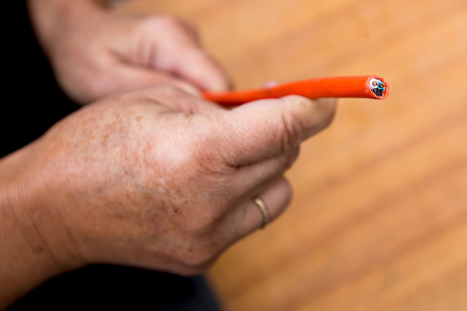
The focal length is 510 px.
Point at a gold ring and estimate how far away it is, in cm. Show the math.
Position in the image: (263, 211)
Edge pixels: (258, 197), (266, 224)
Span in the image = √((266 − 258)² + (224 − 197)²) = 28 px
Real span ≈ 1.4 cm
Distance = focal length × real span ÷ span in the image = 510 × 1.4 ÷ 28 = 25.5 cm
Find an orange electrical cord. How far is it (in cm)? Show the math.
Position in the image: (309, 90)
Edge pixels: (204, 96), (387, 85)
Span in the image = √((387 − 204)² + (96 − 85)²) = 183 px
Real span ≈ 7.4 cm
Distance = focal length × real span ÷ span in the image = 510 × 7.4 ÷ 183 = 20.6 cm
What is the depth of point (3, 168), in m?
0.253
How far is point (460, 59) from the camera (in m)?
0.297
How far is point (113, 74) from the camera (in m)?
0.307
